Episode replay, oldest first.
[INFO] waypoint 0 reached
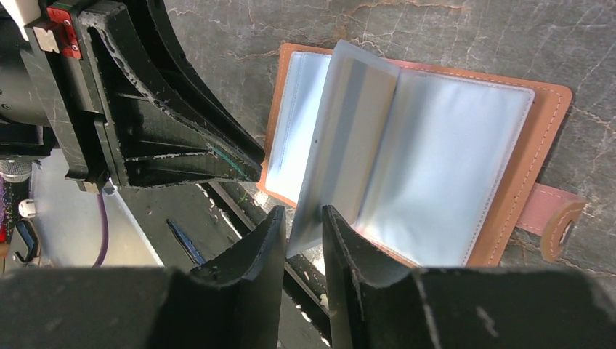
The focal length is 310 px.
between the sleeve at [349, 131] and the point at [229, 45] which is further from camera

point at [229, 45]

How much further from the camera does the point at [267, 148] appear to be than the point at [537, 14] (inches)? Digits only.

3.7

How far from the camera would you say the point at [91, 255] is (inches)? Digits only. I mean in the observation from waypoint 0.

18.7

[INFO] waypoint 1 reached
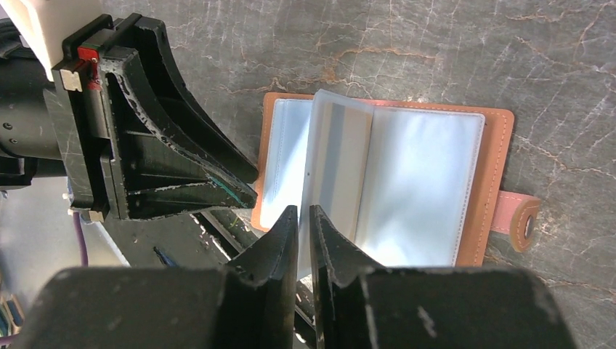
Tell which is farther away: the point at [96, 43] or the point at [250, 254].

point at [96, 43]

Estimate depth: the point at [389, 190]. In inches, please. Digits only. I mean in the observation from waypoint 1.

7.3

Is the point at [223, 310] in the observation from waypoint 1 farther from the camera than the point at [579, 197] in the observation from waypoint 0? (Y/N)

N

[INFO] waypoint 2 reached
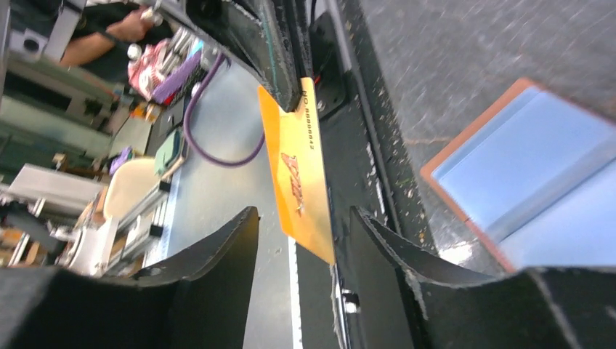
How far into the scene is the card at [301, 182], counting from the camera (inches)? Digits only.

5.8

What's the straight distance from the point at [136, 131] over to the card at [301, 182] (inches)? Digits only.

213.6

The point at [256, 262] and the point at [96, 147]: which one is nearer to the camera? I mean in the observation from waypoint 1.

point at [256, 262]

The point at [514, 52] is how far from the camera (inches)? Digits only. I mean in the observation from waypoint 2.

9.9

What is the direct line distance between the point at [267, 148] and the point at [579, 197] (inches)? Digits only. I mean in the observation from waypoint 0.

6.8

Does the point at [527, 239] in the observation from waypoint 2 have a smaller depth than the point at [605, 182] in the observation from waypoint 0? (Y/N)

N

